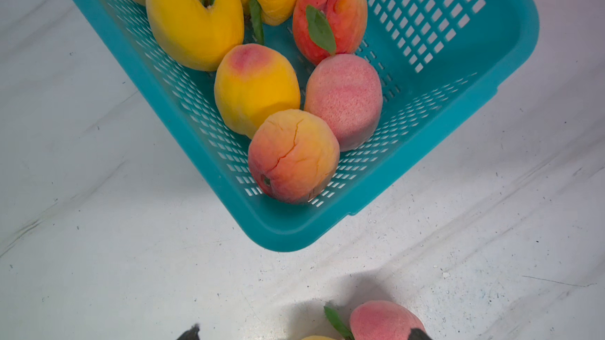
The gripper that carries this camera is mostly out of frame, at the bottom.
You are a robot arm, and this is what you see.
To bring the tool in line with the round yellow toy peach at pixel (x=255, y=79), nudge it left.
Ignoring sideways offset, the teal perforated plastic basket at pixel (x=444, y=47) is ahead of the fingertips along the gripper's pointing direction by 20.3 cm.
Relative to my fingers, the teal perforated plastic basket at pixel (x=444, y=47) is on my right.
Counting only the direction the gripper points, the round yellow toy peach at pixel (x=255, y=79) is ahead of the jaw tips by 14.4 cm.
